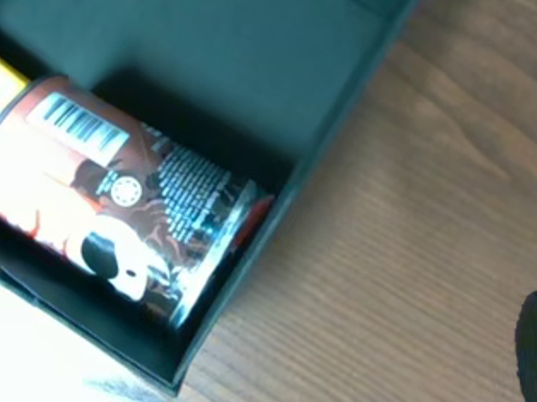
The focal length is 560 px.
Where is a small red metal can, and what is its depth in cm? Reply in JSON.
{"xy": [118, 199], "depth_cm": 20.9}
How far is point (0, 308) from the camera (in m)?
0.277
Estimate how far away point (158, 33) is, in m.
0.278
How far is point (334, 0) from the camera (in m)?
0.275
